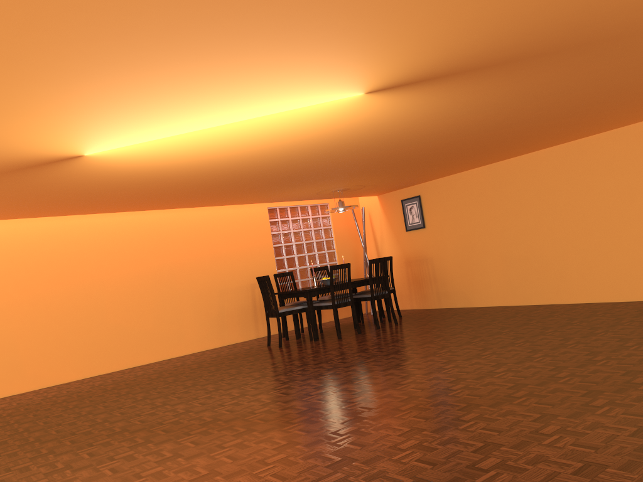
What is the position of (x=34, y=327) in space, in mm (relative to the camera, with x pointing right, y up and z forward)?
(-2975, -901, 5767)

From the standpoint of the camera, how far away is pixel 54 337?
587 cm

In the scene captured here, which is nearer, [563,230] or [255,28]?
[255,28]

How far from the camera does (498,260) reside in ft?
22.1

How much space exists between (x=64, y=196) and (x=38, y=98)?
248cm

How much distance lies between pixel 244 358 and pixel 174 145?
283 centimetres

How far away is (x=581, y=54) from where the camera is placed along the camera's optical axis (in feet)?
9.60

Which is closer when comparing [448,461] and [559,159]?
[448,461]

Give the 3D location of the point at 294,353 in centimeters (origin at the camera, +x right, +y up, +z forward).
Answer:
(-26, -111, 549)

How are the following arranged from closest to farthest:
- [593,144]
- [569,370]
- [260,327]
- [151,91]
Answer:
[151,91] → [569,370] → [593,144] → [260,327]

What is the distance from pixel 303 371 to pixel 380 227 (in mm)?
4146

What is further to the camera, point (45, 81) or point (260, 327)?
point (260, 327)

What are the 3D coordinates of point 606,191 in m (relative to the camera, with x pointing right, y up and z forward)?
(2.88, 0.51, 5.63)

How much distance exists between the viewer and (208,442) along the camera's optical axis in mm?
2899

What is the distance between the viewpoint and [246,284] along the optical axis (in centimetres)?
729

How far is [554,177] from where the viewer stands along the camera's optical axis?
6056mm

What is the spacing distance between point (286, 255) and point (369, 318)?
1438mm

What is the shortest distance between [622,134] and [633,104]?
1115mm

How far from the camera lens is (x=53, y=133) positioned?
9.54 feet

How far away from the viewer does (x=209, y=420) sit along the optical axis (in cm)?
336

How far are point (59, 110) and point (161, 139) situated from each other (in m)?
0.81

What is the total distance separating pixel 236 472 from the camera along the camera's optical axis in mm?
2388

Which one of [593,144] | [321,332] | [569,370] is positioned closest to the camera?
[569,370]
